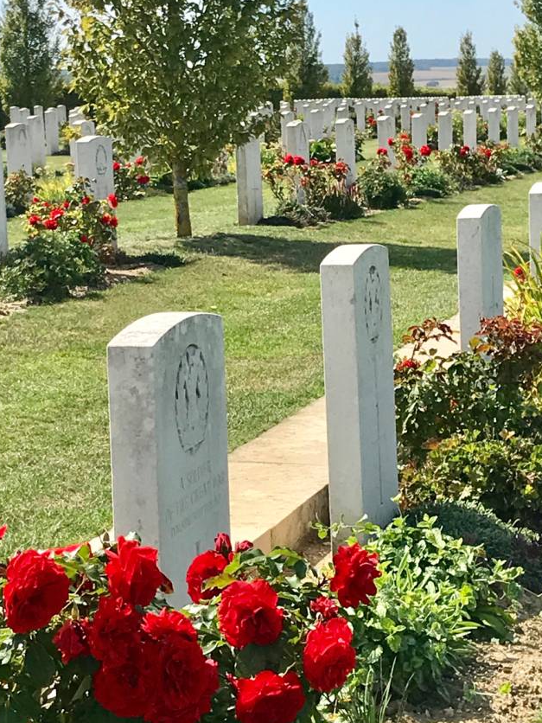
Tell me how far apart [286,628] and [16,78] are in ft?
113

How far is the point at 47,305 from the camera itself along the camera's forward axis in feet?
39.3

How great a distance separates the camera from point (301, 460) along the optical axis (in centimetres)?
679

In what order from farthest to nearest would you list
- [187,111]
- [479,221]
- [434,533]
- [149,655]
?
[187,111] → [479,221] → [434,533] → [149,655]

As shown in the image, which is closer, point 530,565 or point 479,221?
point 530,565

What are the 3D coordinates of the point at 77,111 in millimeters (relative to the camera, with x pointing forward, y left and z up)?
(30593, 4544, 5852)

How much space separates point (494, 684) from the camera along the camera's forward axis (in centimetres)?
451

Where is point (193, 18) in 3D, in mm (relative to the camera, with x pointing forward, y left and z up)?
(15978, 952, 4196)

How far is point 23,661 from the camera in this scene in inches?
104

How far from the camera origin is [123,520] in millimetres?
3932

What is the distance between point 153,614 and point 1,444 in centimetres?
478

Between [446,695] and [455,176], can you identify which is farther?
[455,176]

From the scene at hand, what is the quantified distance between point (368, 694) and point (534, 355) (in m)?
3.25

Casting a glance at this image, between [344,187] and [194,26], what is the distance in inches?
176

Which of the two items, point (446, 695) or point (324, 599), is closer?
point (324, 599)

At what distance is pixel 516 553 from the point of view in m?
5.58

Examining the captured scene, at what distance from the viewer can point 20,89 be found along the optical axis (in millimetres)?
35751

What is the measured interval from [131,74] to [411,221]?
508 cm

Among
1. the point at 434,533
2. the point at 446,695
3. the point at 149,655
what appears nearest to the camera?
the point at 149,655

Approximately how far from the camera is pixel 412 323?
1078 cm

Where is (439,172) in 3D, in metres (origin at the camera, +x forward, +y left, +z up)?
(23.03, -2.97, 3.33)

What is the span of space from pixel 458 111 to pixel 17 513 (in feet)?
105

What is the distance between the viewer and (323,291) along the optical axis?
543 centimetres
